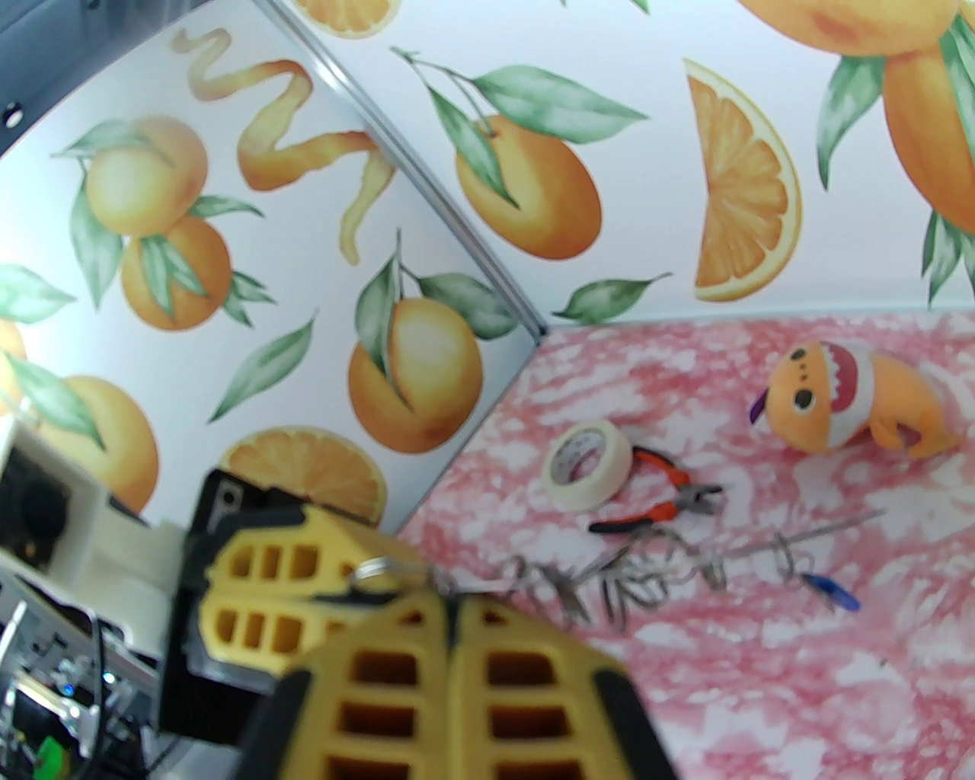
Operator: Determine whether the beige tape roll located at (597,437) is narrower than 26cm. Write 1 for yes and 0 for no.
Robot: 1
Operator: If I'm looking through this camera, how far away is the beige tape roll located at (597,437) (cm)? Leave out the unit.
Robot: 61.6
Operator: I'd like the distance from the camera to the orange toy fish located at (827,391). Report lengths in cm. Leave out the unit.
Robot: 36.3
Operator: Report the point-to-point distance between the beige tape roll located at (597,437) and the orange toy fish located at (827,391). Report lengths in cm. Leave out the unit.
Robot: 30.6
